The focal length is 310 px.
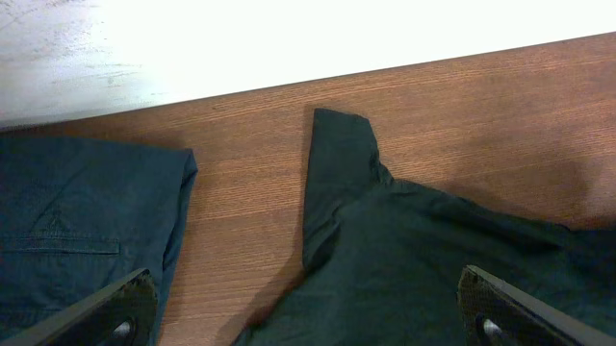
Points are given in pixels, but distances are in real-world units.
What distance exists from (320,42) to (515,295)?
293mm

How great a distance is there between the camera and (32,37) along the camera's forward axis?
0.249m

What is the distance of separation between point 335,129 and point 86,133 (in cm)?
30.7

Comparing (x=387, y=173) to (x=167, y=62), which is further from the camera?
(x=387, y=173)

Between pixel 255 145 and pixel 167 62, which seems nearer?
pixel 167 62

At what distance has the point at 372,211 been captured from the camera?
1.137ft

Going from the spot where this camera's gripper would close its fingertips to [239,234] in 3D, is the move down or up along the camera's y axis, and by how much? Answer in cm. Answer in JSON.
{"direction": "down", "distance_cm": 3.4}

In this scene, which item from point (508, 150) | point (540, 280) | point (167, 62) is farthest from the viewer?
point (508, 150)

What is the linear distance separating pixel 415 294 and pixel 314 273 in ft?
0.356

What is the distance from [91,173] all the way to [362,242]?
0.296m

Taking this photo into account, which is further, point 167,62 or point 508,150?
point 508,150

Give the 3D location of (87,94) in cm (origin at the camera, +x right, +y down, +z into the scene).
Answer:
(-24.2, -8.6, 33.6)

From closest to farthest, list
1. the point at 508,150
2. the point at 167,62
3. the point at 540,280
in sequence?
1. the point at 167,62
2. the point at 540,280
3. the point at 508,150

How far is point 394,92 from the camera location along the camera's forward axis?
37.9 centimetres

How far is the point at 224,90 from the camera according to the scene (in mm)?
376

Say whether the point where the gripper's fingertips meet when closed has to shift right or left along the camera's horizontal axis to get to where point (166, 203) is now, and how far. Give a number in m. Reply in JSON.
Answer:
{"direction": "left", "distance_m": 0.144}

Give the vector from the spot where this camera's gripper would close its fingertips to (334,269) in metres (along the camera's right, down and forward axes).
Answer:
(0.028, 0.069, 0.239)

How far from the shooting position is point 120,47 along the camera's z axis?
10.79 inches

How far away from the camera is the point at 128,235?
307 millimetres

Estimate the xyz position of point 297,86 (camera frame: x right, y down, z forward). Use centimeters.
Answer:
(-1.4, -10.8, 38.5)

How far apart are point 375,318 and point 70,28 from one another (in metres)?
0.380

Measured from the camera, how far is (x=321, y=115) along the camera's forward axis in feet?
1.223

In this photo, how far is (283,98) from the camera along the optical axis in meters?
0.383

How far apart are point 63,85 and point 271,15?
227mm

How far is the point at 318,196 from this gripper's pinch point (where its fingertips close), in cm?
25.6

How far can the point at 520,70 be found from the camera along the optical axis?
0.379 m

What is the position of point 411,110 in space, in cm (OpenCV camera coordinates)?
(12.2, -7.6, 37.4)
